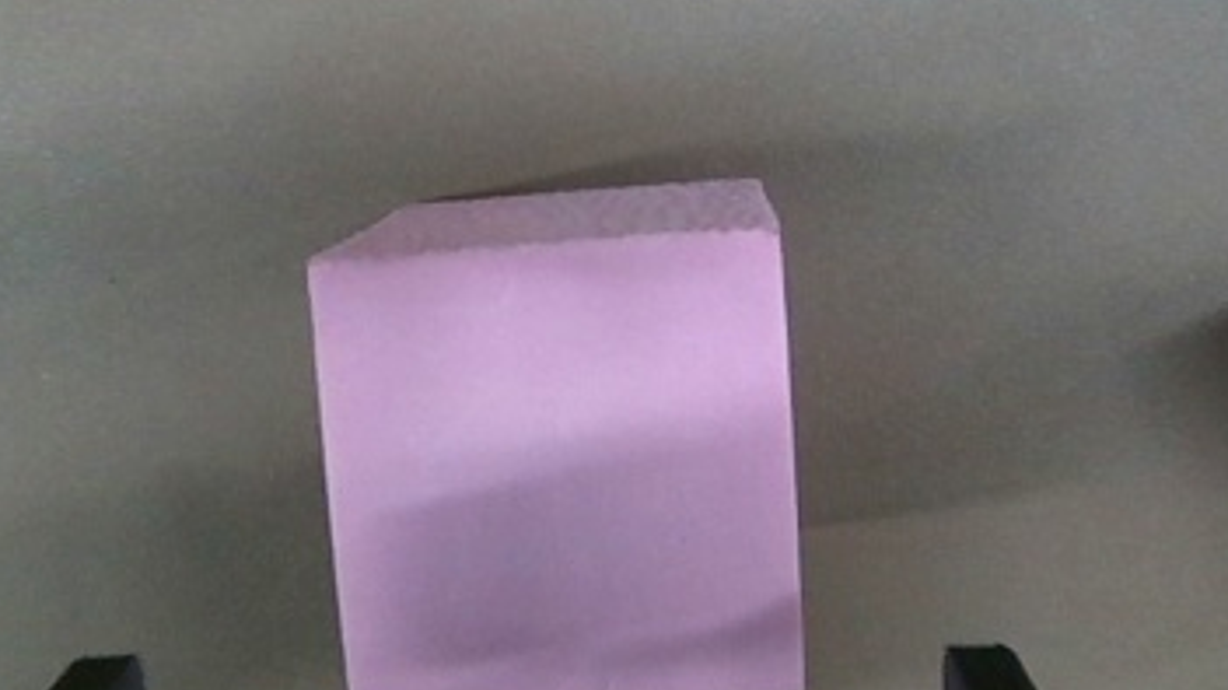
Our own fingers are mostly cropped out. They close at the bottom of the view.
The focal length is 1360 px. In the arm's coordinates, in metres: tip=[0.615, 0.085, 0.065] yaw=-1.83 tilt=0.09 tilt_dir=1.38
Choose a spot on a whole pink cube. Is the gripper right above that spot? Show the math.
Whole pink cube: pixel (565, 453)
Spot straight below the gripper: (558, 638)
Offset right in the picture ≈ 0.001 m
Offset up in the picture ≈ 0.024 m
Picture right, in the arm's axes = (cos(yaw), sin(yaw)) = (cos(-1.83), sin(-1.83)) = (-0.256, -0.967)
Picture up, in the arm's axes = (-sin(yaw), cos(yaw)) = (0.967, -0.256)
Move = offset right × picture right + offset up × picture up = 0.001 × (-0.256, -0.967) + 0.024 × (0.967, -0.256) = (0.023, -0.007) m
New position = tip + move = (0.615, 0.085) + (0.023, -0.007) = (0.638, 0.078) m
Length of the move = √(0.023² + (-0.007)²) = 0.024 m
Lined up (within 0.02 m)? 0.024 ≥ 0.02, so no
